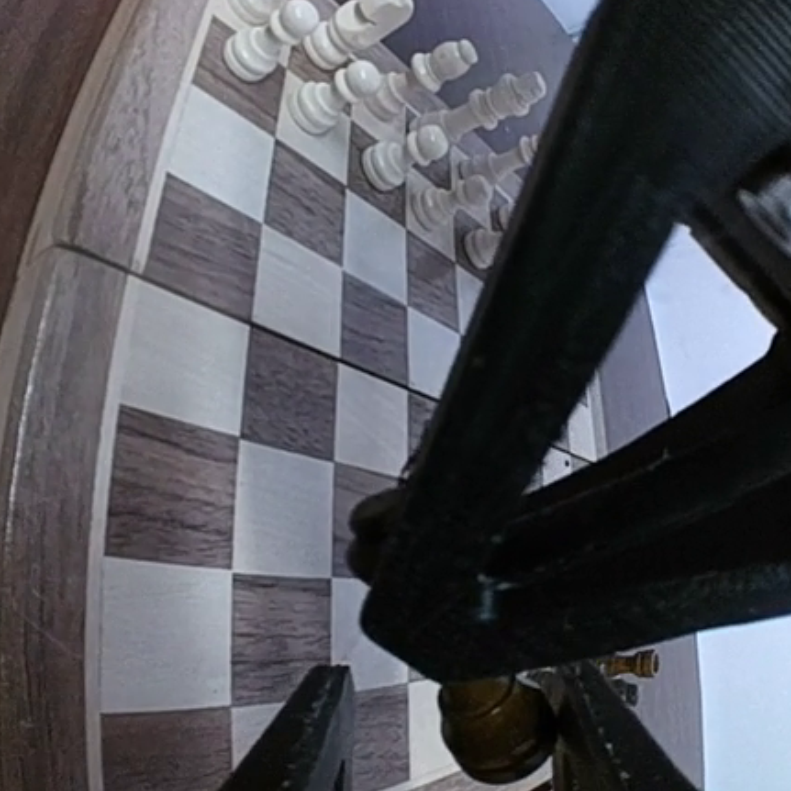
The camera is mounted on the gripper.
* **approach-axis distance from the gripper tips to the checkered board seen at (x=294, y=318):** 8.5 centimetres
* **the checkered board horizontal offset from tool tip:** left: 4.0 centimetres
* **vertical aim offset for the checkered board, gripper frame:** up: 3.4 centimetres
